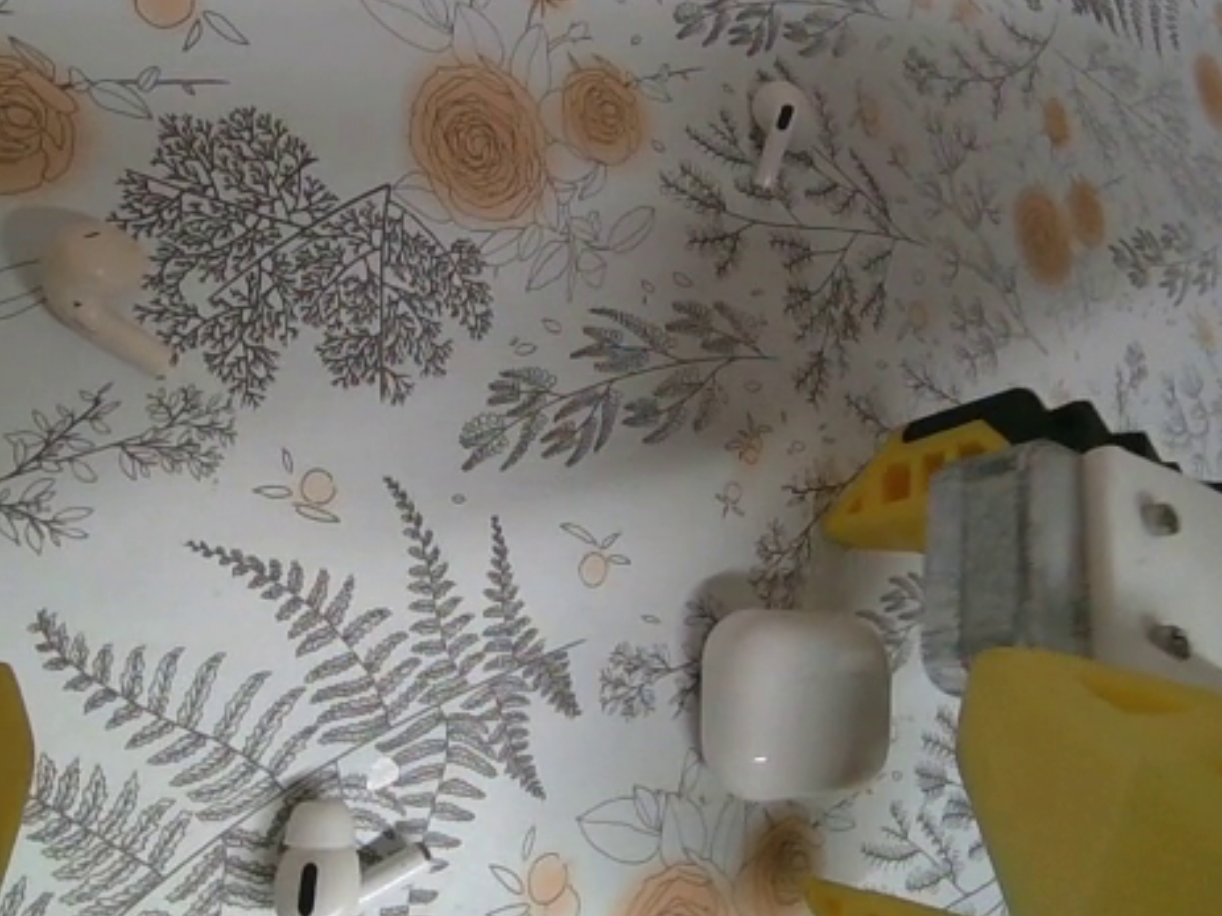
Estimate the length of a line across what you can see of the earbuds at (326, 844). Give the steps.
Actual size ~ 2.1 cm
Opposite edges: (298, 801), (363, 901)
Size in pixels = sqrt((363 - 298)**2 + (901 - 801)**2) = 119 px
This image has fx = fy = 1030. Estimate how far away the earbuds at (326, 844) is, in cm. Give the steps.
Depth = focal length * actual size / size in pixels = 1030 * 2.1 / 119 = 18.2 cm
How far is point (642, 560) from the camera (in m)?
0.25
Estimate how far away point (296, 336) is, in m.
0.21
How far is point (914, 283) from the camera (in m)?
0.34
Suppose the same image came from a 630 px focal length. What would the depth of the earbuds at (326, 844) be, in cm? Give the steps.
Depth = focal length * actual size / size in pixels = 630 * 2.1 / 119 = 11.1 cm
